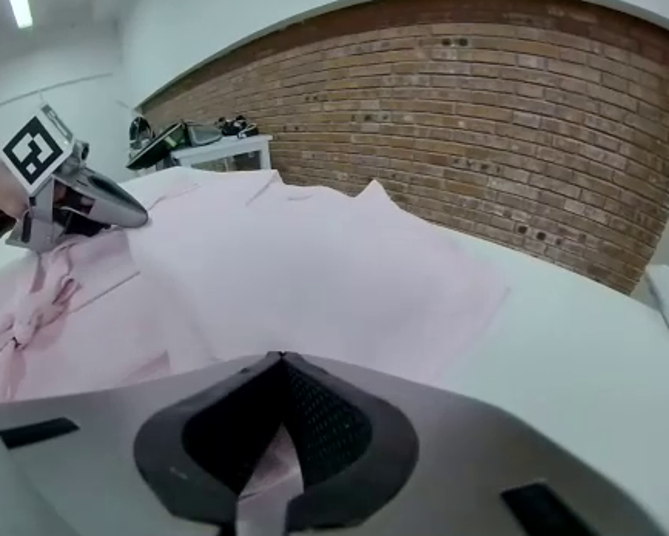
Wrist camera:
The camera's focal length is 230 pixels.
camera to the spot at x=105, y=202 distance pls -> 0.174 m
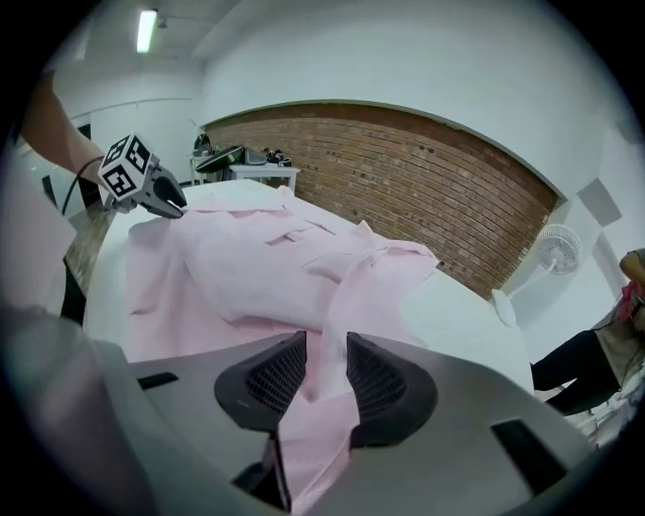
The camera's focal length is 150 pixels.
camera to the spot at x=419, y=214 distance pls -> 1.072 m
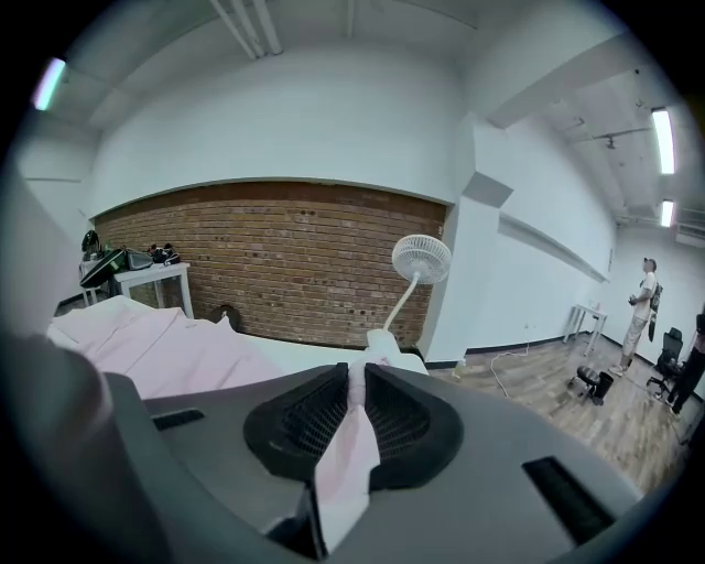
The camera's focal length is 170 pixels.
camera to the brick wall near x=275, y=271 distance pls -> 1.261 m
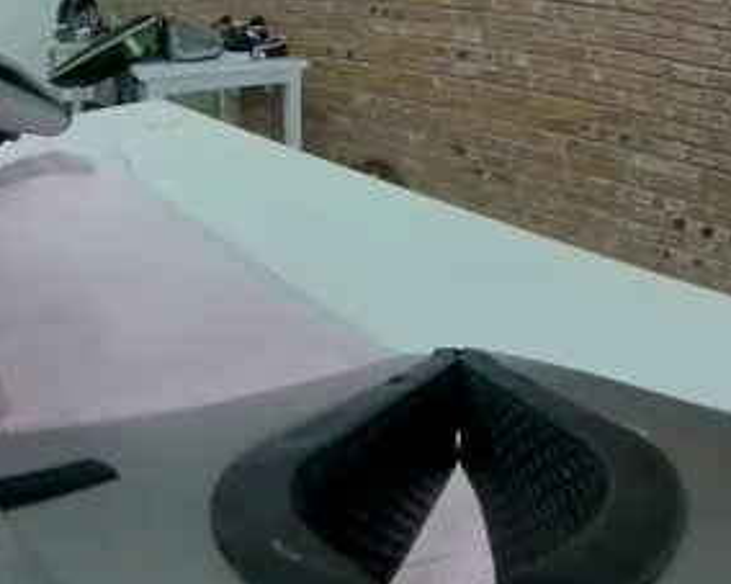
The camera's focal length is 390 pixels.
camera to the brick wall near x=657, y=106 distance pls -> 0.815 m
